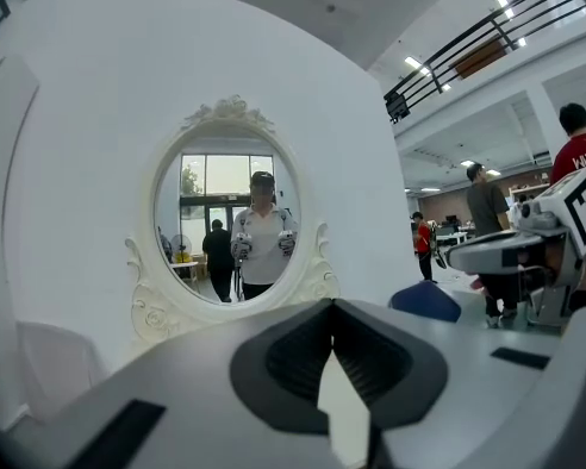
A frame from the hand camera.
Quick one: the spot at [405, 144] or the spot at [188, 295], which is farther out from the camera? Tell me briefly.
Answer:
The spot at [405, 144].
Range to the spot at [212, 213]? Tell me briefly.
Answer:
Roughly 21.4 inches from the viewpoint.
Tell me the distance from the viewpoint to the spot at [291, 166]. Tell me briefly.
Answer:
22.5 inches or so.
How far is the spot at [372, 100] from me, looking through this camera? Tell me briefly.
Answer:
Approximately 29.1 inches.
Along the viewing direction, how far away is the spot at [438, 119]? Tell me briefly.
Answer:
Around 64.0 inches.
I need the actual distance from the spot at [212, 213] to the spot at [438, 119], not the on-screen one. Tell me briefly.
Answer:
Somewhere around 112.4 inches.
